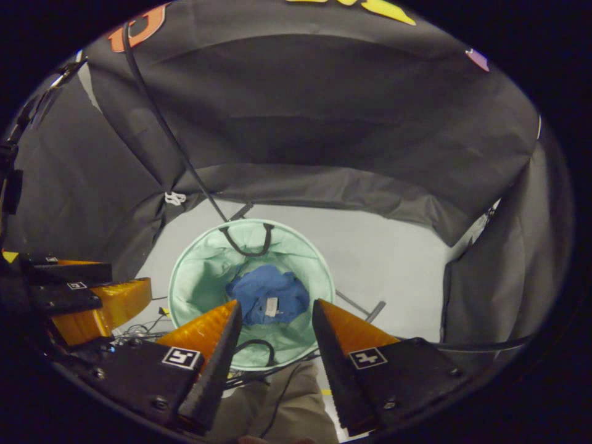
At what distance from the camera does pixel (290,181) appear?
Roughly 866 millimeters from the viewpoint.
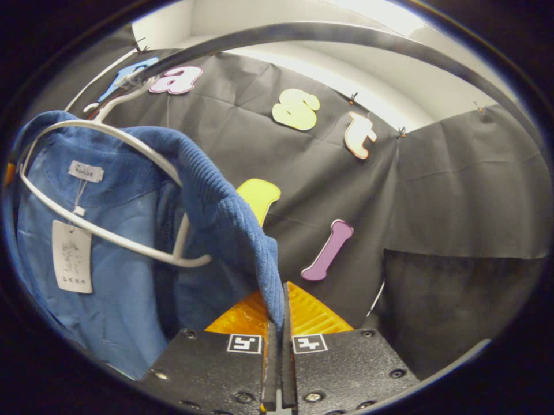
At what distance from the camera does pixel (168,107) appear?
Roughly 514 millimeters from the viewpoint.
